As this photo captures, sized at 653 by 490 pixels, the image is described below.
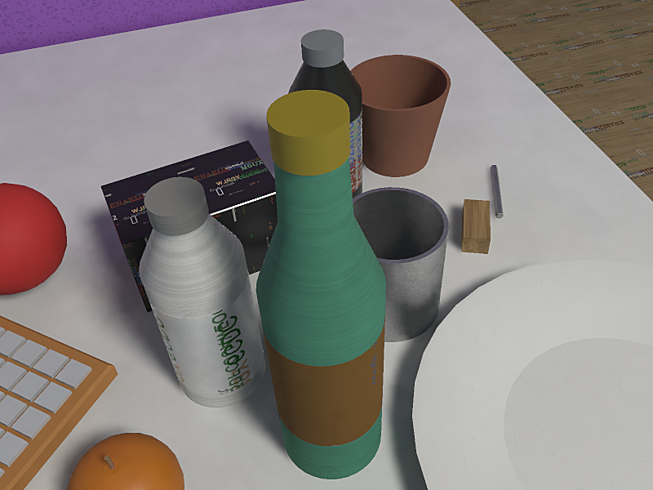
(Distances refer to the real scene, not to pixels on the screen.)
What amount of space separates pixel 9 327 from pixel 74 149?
0.730 ft

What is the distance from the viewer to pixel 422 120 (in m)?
0.517

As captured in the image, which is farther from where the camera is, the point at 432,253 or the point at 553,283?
the point at 553,283

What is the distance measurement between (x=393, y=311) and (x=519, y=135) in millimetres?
267

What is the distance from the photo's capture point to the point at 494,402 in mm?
402

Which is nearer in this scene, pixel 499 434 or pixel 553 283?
pixel 499 434

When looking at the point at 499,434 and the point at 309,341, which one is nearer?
the point at 309,341

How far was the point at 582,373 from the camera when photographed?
1.364 feet

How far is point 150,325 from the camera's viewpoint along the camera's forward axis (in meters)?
0.464

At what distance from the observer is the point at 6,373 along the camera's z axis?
1.376 feet

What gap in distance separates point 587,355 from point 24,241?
38.5 centimetres

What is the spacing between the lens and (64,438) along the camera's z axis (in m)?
0.401

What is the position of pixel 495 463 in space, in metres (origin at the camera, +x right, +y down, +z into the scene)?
(0.097, 0.125, 0.373)

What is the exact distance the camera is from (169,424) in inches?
16.06

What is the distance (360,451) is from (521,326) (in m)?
0.146

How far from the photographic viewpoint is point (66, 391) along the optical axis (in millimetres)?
408

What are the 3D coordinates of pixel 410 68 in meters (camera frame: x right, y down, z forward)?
(0.073, -0.153, 0.565)
